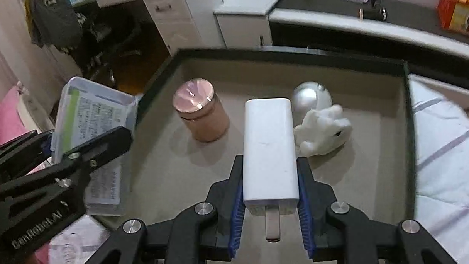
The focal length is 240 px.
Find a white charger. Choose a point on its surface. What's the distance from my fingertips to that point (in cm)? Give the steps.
Where the fingertips would meet: at (271, 170), depth ≈ 12.9 cm
White charger: at (270, 171), depth ≈ 9.6 cm
Ahead = object depth − fingertip depth = 9.6 − 12.9 = -3.3 cm
Right of the fingertips ≈ -0.1 cm
Down from the fingertips ≈ -0.9 cm
Distance = √(ahead² + right² + down²) = √((-3.3)² + (-0.1)² + (-0.9)²) = 3.4 cm
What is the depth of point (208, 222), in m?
0.071
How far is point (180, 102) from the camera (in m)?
0.227
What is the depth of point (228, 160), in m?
0.237
